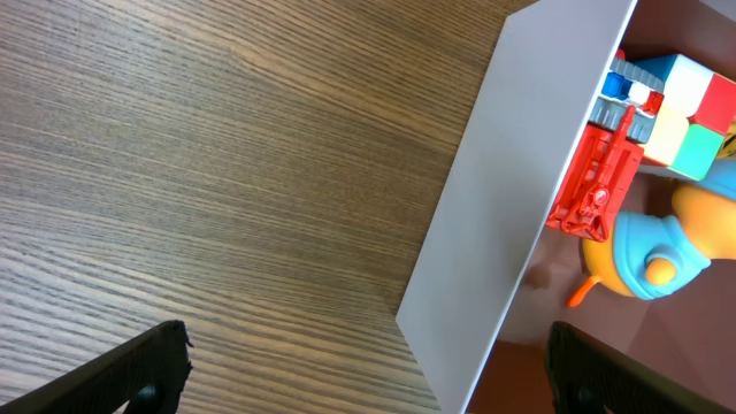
to point at the red plastic toy near <606, 159> how must the gripper move in left right and up down
Report lengths in inches. Number only. Use signs: + is right and up. Answer: 3.9, 0.9
Distance, please: fingertips to the blue cap near <719, 182>. Report lengths in inches. Number only. Answer: 8.3
Distance from the jaw tips to the red plastic toy near <606, 159> along the approach axis (inches)? Number only. Answer: 3.1
